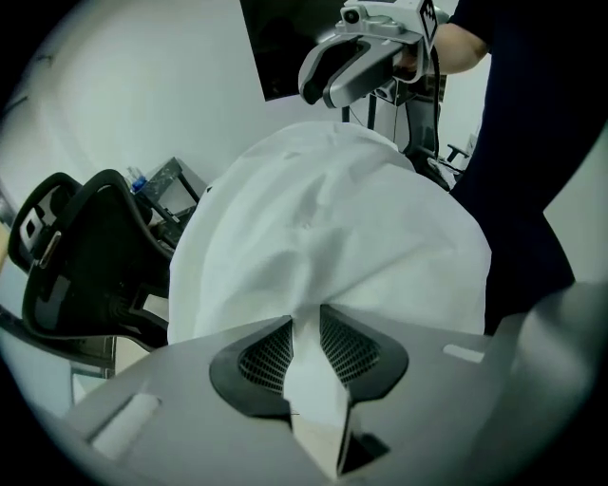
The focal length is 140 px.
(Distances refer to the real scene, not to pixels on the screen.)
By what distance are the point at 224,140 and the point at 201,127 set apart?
208 millimetres

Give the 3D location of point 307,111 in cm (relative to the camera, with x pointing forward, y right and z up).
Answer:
(87.5, 0.9, 96.9)

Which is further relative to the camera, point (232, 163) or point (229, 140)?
point (232, 163)

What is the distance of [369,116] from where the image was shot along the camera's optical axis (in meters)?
0.762

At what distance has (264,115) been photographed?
33.15 inches

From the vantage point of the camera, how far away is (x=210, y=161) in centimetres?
100.7

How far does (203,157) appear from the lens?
0.957 m

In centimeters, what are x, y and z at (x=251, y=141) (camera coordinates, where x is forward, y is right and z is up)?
(97.9, -43.9, 77.9)

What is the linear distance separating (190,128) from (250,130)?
48.1cm

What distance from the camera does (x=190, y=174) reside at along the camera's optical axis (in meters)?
1.030

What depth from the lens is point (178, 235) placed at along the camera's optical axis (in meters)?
0.944

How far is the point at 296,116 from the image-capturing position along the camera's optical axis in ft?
2.930

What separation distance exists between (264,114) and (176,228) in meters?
1.095

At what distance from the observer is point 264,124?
0.899 meters

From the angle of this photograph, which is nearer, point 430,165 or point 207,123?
point 207,123

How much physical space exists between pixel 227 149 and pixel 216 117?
0.273 m
